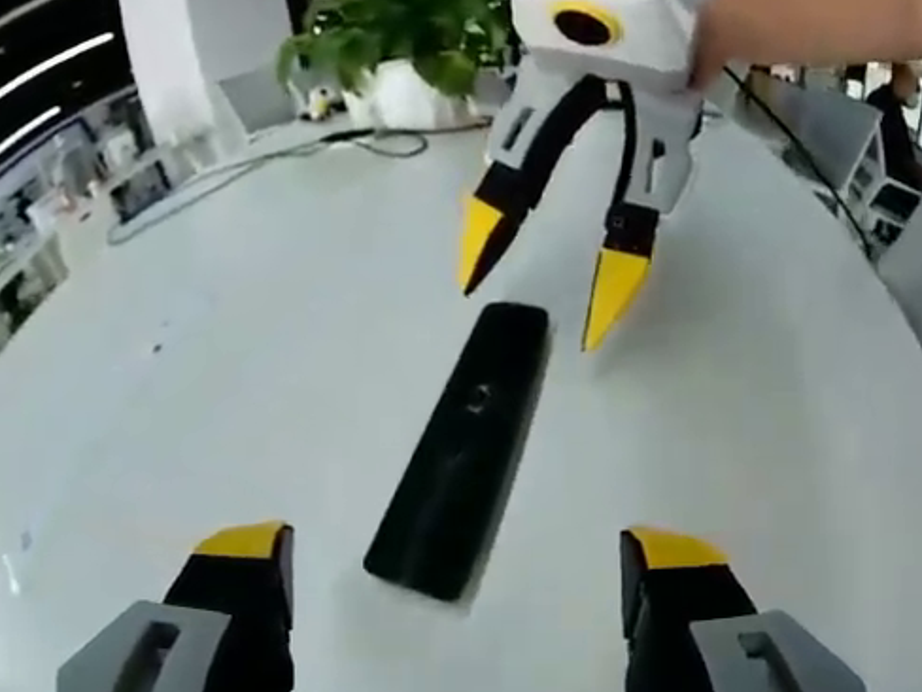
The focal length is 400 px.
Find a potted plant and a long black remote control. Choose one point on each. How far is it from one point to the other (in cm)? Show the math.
Potted plant: at (409, 40), depth ≈ 41.5 cm
Long black remote control: at (443, 515), depth ≈ 13.4 cm
Gap across the image ≈ 44.9 cm
Depth gap = 41.5 - 13.4 = 28.1 cm
Total distance = √(gap across the image² + depth gap²) = √(44.9² + 28.1²) = 53.0 cm
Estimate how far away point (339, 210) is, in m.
0.38
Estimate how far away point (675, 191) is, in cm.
14.9
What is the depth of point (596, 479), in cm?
14.7
